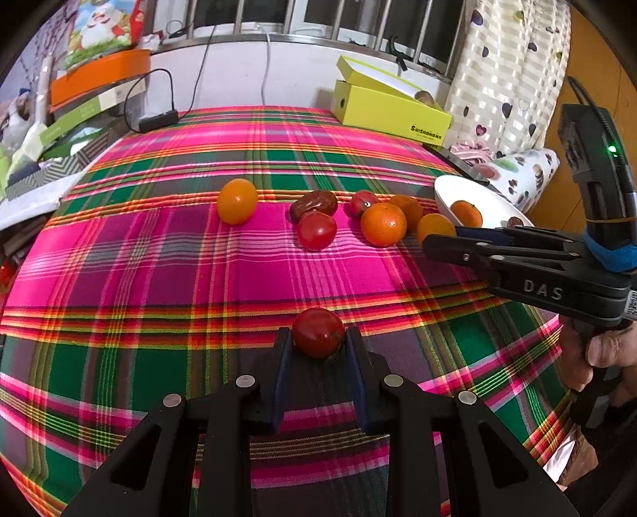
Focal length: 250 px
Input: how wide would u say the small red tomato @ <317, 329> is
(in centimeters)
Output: 2.6 centimeters
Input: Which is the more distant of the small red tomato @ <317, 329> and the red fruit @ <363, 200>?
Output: The red fruit
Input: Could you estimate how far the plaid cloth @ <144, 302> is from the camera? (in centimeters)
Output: 12.8 centimeters
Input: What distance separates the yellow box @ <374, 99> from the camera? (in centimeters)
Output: 41.6 centimeters
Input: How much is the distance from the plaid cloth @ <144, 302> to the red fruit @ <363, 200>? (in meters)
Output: 0.186 meters
